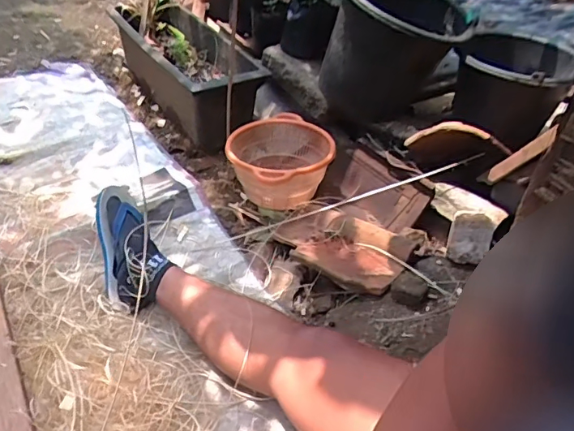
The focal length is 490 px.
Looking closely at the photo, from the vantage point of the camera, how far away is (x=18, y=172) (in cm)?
120.0

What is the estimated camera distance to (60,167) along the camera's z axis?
1.224 metres

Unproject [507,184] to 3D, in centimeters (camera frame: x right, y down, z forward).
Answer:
(42.8, -6.0, 98.4)

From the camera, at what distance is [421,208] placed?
1.053 metres

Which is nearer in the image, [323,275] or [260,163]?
[323,275]

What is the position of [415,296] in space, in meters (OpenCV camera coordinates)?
(0.233, 0.148, 0.906)

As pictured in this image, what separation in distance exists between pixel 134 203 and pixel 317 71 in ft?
1.919

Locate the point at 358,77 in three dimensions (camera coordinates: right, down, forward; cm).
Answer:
(16.5, -31.8, 114.8)

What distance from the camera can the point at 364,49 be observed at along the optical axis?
1.088 metres

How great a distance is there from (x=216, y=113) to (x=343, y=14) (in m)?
0.384

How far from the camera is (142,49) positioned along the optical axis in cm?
129.7

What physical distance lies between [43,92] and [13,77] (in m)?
0.125

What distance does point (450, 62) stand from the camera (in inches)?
52.89

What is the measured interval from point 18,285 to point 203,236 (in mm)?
381

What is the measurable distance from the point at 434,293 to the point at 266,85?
718 mm

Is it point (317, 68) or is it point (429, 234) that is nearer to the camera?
point (429, 234)

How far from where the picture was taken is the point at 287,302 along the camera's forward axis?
94.1 cm

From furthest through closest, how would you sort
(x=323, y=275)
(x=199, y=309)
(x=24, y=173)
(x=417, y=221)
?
(x=24, y=173) > (x=417, y=221) > (x=323, y=275) > (x=199, y=309)

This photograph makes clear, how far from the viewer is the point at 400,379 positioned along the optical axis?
57.0cm

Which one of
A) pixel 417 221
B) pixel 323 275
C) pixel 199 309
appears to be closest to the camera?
pixel 199 309

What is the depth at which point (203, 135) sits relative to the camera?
129.6 cm

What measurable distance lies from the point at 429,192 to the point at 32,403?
837 millimetres

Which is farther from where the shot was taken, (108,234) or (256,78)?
(256,78)
